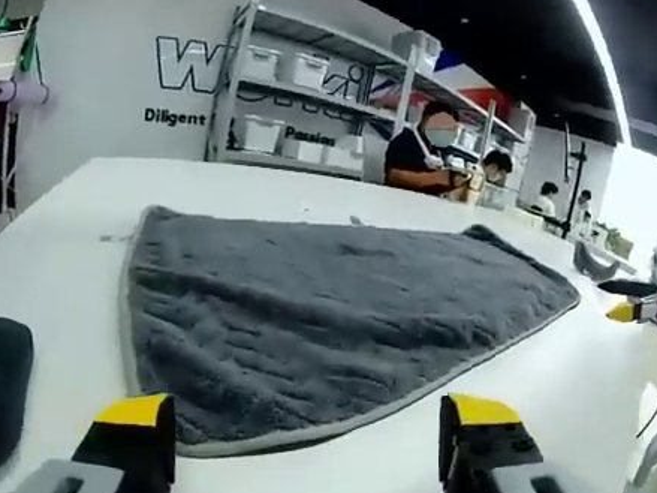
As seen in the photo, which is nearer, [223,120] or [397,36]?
[223,120]

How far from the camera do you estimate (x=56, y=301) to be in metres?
0.16

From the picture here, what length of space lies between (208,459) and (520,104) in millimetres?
6199

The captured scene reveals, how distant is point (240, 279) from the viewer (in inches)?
9.73

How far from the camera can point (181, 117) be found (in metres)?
2.27

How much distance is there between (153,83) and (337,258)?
100.71 inches

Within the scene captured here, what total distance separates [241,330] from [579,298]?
57.3 centimetres

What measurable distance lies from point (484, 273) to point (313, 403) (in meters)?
0.38

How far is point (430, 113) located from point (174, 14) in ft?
7.08

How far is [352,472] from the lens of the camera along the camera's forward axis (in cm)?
11.6

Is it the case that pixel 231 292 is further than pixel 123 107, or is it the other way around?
pixel 123 107

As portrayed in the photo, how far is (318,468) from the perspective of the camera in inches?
4.55

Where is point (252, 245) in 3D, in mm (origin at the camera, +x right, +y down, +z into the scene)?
(-83, -2, 335)

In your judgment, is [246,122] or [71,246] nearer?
[71,246]

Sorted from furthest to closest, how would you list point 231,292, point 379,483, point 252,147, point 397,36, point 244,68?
point 397,36 → point 252,147 → point 244,68 → point 231,292 → point 379,483

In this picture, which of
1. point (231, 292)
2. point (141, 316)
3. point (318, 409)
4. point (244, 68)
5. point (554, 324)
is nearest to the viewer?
point (318, 409)

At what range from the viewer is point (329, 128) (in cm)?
304.4

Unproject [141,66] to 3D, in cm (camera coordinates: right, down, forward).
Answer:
(-147.2, -145.2, 188.9)

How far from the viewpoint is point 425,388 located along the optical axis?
0.584ft

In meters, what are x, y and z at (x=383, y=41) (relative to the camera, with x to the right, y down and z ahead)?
(0.632, -2.266, 2.918)

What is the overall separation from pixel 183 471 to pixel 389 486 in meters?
0.09

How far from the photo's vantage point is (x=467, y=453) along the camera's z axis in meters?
0.07

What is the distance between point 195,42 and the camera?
80.66 inches
